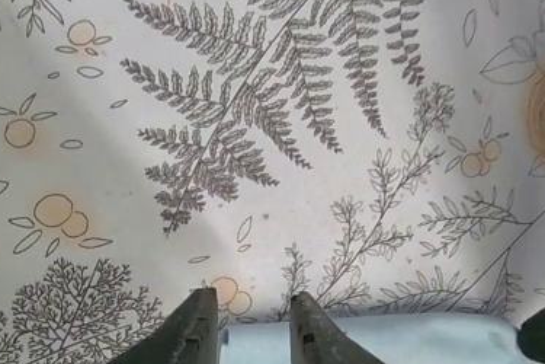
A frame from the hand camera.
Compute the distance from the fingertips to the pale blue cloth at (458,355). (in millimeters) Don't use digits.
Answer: One hundred eighteen millimetres.
